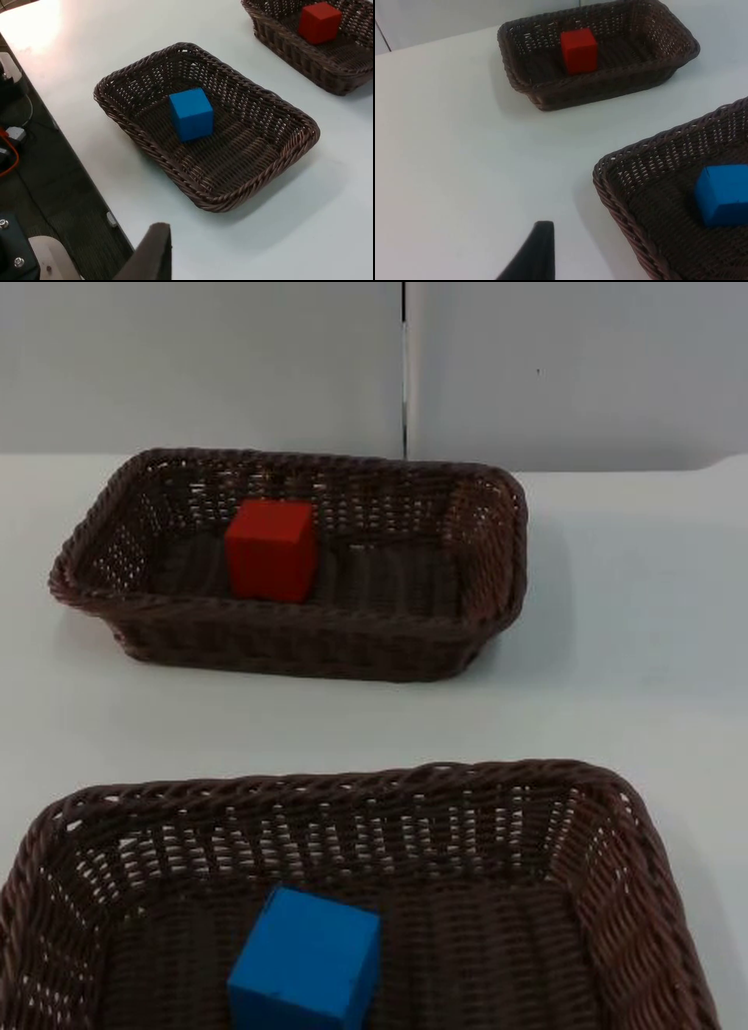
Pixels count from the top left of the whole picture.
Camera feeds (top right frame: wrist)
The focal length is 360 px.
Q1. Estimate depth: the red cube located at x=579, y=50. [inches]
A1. That's 22.0 inches.

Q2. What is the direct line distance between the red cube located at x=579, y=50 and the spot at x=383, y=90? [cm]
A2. Around 34.4 centimeters.

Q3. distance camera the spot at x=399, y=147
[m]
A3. 0.534 meters, roughly.

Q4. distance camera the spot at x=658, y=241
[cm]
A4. It's 40.7 centimeters away.

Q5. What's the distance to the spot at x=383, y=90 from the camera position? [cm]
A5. 62.3 centimeters or so.

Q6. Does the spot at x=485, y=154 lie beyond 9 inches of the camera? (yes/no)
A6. yes

